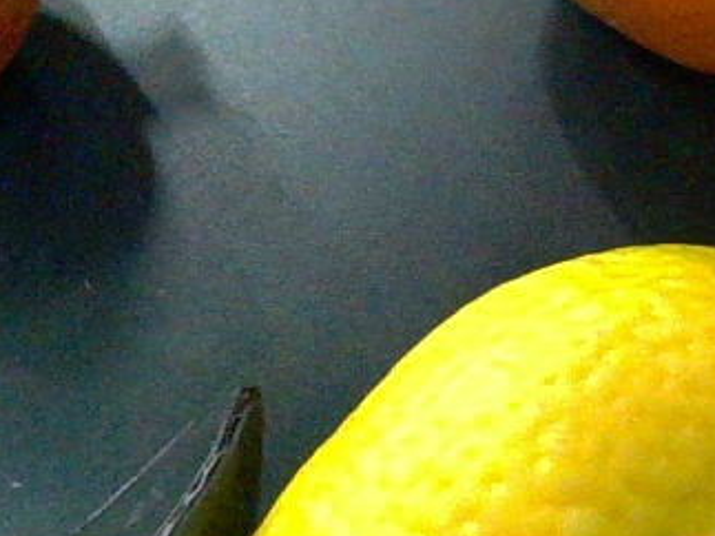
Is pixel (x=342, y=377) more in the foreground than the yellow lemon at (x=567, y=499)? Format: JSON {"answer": false}
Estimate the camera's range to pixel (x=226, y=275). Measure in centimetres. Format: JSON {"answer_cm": 13.8}
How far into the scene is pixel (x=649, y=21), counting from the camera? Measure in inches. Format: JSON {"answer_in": 4.5}
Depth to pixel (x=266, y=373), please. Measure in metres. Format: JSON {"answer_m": 0.130}
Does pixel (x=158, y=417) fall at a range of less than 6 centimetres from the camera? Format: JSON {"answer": false}
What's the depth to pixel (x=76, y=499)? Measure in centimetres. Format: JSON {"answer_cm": 12.6}
